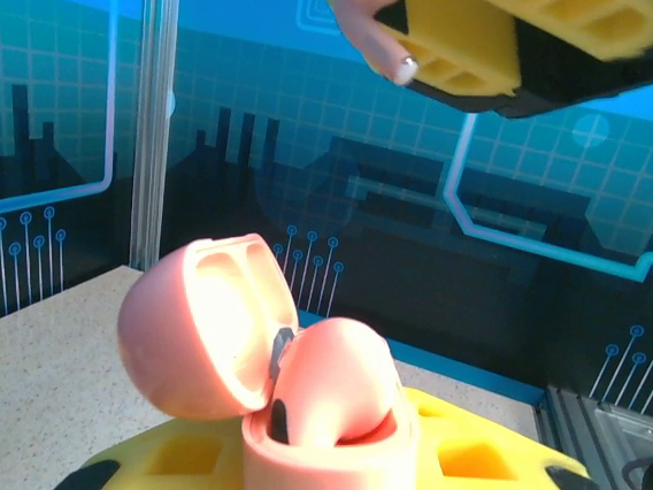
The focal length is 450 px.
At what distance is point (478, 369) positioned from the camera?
0.71 metres

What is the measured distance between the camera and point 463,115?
24.69 inches

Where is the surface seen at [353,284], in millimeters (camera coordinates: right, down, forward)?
(45, 66, 743)

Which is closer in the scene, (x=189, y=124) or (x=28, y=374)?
(x=28, y=374)

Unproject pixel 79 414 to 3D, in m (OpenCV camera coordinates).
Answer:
(-0.256, 0.176, 0.457)

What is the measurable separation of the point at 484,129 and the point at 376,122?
0.502ft

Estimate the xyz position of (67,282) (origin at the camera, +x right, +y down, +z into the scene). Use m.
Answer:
(-0.405, 0.058, 0.691)

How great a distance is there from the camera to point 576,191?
610 mm

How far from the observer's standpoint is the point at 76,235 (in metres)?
0.68

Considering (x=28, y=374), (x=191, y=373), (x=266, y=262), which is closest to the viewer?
(x=191, y=373)

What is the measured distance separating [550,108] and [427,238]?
1.851 feet

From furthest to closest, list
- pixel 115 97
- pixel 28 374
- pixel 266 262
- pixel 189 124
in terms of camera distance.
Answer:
pixel 189 124, pixel 115 97, pixel 28 374, pixel 266 262

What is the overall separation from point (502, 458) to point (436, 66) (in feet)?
0.33

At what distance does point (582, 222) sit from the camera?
2.030ft

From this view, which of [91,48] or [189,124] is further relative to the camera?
[189,124]

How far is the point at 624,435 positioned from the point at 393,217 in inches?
17.24

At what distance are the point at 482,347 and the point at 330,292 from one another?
0.849ft

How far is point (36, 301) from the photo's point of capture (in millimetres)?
642

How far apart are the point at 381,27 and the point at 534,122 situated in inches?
22.79

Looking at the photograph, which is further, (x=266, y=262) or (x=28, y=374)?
(x=28, y=374)

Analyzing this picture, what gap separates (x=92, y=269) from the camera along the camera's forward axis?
0.73 metres

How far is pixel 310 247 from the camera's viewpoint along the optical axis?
29.46 inches

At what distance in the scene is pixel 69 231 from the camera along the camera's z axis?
26.28 inches
